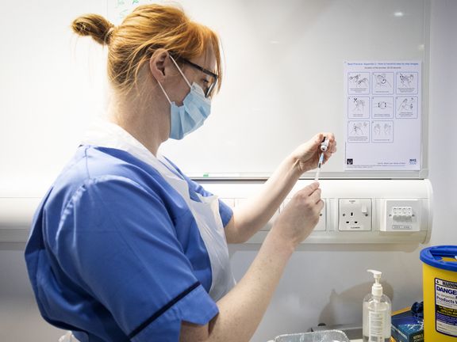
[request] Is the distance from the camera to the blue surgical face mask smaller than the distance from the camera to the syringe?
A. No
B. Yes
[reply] B
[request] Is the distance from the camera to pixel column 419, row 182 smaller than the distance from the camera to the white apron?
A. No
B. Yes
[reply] A
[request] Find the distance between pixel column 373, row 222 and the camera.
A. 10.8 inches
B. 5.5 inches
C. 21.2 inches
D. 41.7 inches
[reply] D
